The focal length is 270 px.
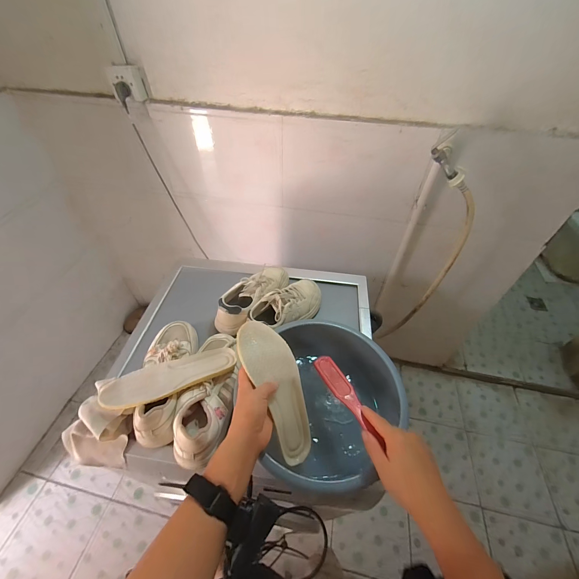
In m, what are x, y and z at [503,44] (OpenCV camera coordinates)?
(0.513, -0.587, 0.650)

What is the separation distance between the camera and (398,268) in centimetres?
109.3

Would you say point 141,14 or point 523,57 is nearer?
point 523,57

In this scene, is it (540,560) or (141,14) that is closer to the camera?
(141,14)

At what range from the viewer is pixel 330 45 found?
0.675m

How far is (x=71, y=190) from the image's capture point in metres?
1.171

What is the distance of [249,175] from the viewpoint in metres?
0.986

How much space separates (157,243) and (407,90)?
4.362 feet

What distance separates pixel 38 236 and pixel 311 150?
1.196 m

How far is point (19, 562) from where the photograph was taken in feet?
3.173

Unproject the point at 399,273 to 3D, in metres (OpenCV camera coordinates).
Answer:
(0.453, -0.066, 1.115)

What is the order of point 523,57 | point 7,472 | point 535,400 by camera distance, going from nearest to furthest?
point 523,57, point 7,472, point 535,400

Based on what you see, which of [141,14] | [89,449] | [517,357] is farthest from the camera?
[517,357]

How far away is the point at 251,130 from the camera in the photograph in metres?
0.874

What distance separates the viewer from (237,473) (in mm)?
343

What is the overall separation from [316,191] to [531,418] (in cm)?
159.8

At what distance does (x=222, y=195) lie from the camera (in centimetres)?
106.2

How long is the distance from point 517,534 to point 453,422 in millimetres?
424

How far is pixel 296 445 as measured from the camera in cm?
45.2

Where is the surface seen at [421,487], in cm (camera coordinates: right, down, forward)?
(15.6, 23.4, 32.0)

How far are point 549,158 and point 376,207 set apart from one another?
0.470m

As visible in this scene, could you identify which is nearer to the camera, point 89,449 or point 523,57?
point 89,449

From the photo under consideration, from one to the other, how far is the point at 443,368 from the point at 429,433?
37.7cm
